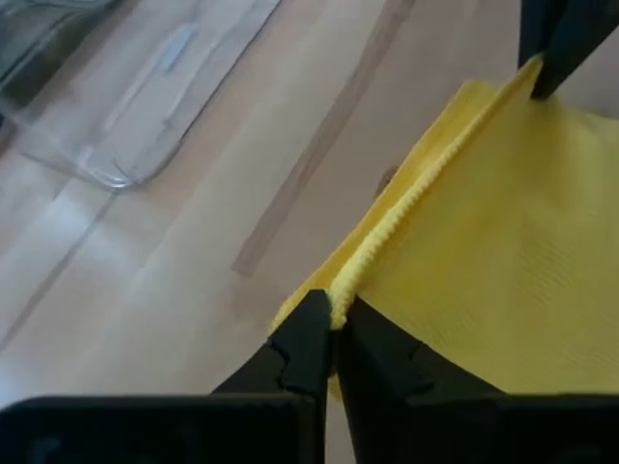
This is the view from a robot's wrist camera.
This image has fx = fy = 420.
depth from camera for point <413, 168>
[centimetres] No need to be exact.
The depth of point <413, 168> is 18 centimetres.
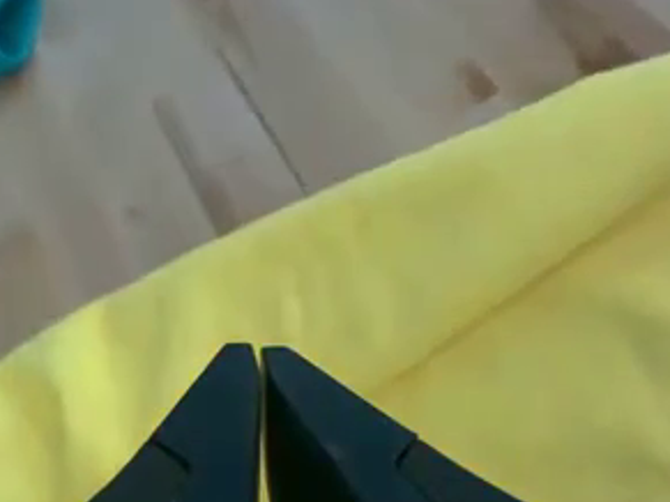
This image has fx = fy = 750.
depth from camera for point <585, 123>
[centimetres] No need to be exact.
The depth of point <585, 123> is 27 centimetres.
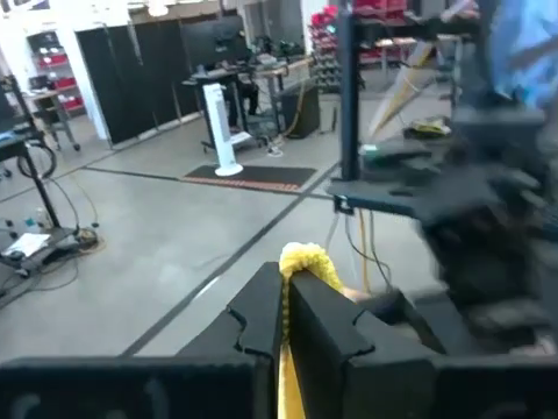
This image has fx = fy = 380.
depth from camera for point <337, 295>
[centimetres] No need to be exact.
The depth of point <337, 295> is 8 centimetres.
